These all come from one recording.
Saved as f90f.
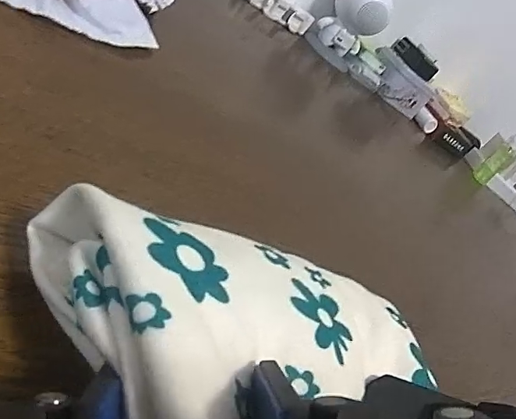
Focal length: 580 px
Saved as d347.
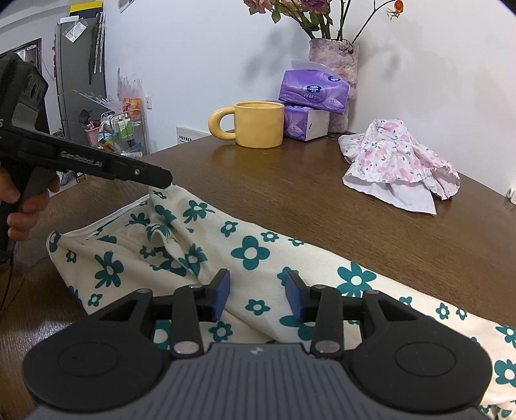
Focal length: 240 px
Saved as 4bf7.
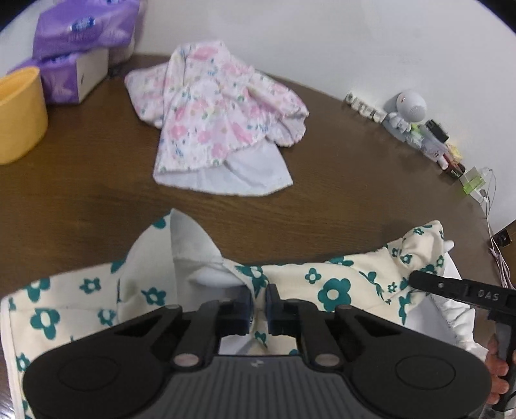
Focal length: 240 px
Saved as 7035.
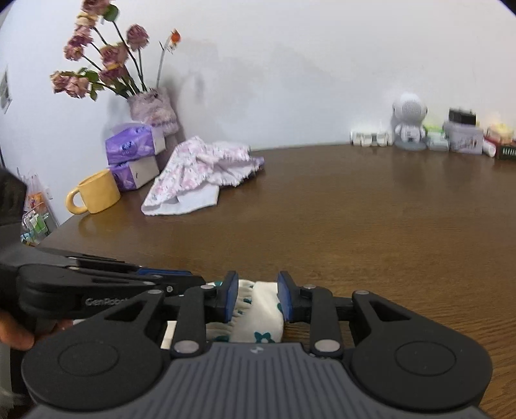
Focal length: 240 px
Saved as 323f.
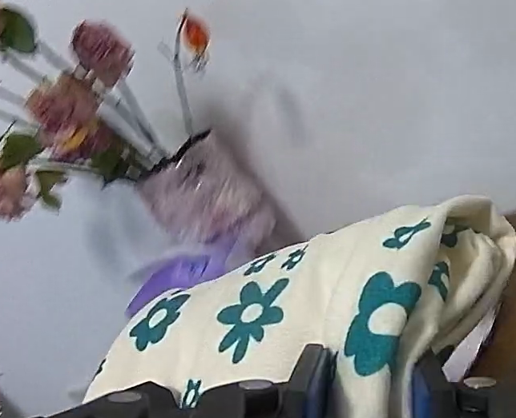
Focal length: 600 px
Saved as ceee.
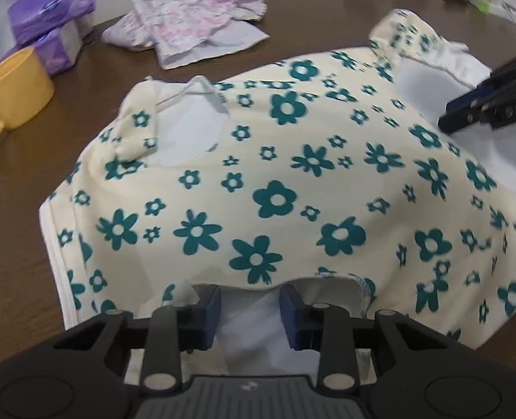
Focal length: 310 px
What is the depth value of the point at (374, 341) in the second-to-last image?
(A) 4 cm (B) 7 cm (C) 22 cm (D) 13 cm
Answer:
D
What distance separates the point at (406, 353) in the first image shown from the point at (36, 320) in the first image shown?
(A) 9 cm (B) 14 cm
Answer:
B
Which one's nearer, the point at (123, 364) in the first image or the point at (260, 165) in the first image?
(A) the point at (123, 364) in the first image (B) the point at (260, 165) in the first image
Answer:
A
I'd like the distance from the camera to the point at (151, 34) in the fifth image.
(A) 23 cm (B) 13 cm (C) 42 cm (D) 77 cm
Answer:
D
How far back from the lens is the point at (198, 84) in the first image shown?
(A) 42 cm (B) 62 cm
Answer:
A
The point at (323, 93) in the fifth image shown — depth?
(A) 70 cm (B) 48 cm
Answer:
A
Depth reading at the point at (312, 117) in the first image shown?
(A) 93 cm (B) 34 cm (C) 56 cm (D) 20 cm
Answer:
C
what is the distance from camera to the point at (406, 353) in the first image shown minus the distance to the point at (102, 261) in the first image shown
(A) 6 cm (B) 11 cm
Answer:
A
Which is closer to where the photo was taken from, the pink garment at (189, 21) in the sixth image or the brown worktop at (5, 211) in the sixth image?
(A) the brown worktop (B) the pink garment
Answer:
A
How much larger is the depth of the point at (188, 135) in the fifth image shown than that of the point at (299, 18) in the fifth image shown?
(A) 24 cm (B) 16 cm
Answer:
B
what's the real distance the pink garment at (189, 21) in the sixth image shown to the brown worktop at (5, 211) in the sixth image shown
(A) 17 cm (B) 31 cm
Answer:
B
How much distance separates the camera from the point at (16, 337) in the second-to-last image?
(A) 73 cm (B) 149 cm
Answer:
B
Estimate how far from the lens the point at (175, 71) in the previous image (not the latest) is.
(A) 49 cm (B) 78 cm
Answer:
B
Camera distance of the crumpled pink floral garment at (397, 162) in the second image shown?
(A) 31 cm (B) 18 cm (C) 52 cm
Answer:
A
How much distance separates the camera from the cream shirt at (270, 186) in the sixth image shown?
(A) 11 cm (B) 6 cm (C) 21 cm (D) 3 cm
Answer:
C
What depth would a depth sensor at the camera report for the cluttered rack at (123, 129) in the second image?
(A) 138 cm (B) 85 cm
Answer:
A
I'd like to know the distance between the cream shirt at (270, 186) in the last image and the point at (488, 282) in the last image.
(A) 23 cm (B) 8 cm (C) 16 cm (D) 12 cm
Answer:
C
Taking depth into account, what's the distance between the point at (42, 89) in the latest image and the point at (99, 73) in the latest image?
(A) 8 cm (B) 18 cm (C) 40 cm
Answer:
A
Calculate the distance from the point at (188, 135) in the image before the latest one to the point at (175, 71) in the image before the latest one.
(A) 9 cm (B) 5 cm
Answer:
A
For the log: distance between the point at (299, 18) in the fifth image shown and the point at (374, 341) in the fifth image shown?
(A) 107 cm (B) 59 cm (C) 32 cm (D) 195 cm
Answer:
B
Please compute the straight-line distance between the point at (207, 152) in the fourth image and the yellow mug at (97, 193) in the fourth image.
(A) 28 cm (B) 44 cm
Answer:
A
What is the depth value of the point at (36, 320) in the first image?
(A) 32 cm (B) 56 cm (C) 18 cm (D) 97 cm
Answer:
C
